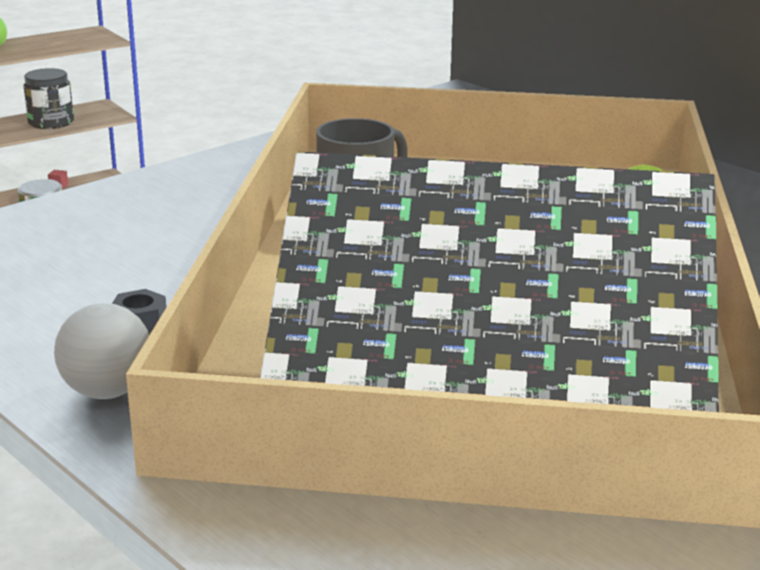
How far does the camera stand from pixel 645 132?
124.4 centimetres

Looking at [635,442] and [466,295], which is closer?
[635,442]

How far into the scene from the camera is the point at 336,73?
377.5 centimetres

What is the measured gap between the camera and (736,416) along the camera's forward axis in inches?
27.75

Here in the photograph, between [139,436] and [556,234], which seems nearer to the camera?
[139,436]

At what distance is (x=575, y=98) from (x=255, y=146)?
0.34 meters

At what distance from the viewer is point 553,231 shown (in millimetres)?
813

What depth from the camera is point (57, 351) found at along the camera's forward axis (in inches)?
32.63

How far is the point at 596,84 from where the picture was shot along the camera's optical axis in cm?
138.0

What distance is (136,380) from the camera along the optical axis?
74.2 centimetres

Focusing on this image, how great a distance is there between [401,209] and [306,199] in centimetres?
6.6

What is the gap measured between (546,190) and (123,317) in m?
0.30

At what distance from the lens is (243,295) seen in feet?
3.26

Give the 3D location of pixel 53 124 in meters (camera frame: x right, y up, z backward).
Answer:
(-0.631, 0.309, -2.350)

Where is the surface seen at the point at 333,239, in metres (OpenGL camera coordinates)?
(-0.031, 0.030, -0.822)

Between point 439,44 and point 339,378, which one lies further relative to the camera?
point 439,44

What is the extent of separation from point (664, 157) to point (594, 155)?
0.07 metres

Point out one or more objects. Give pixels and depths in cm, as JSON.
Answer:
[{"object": "box", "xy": [499, 280], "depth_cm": 79.9}]
